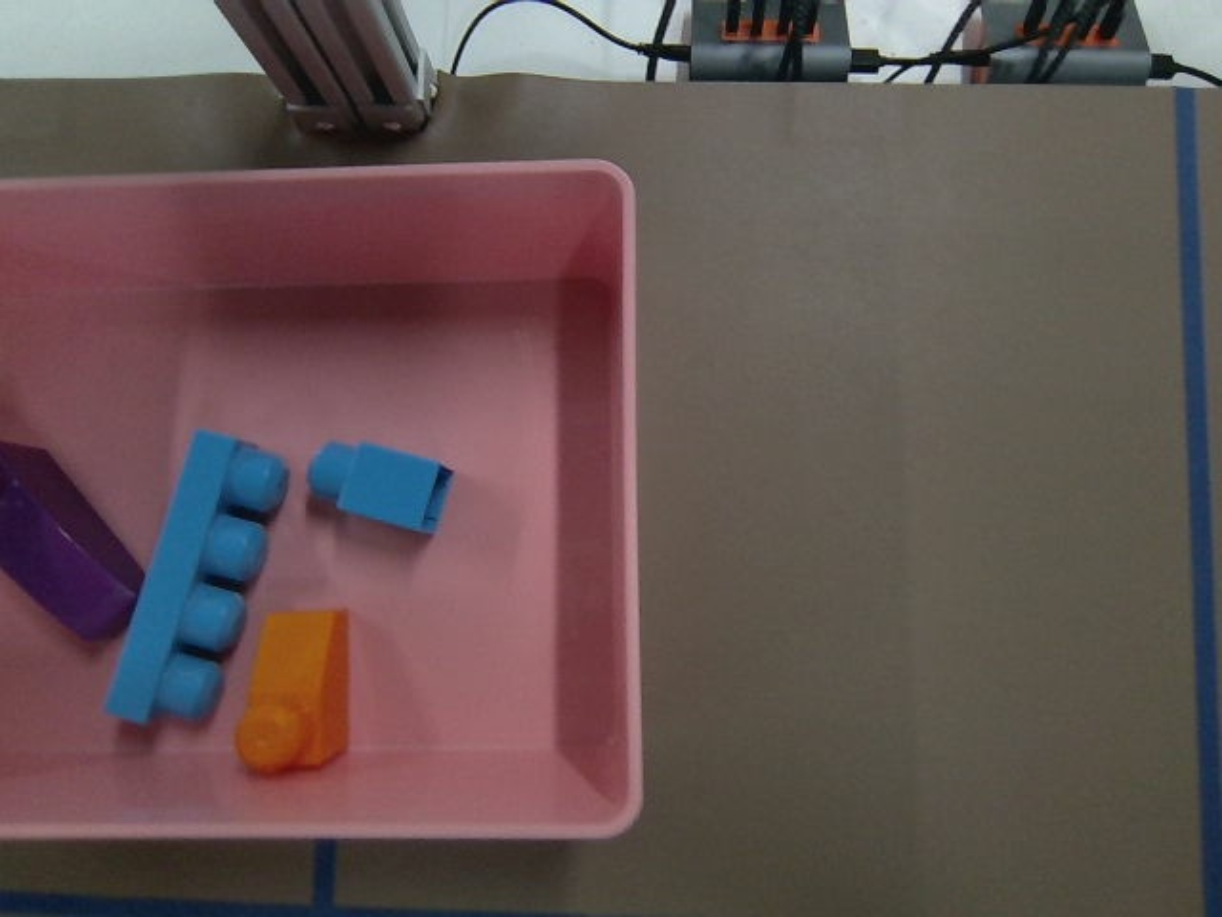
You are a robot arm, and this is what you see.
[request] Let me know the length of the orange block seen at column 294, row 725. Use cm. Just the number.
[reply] 6.5
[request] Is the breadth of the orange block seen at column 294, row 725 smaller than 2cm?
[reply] no
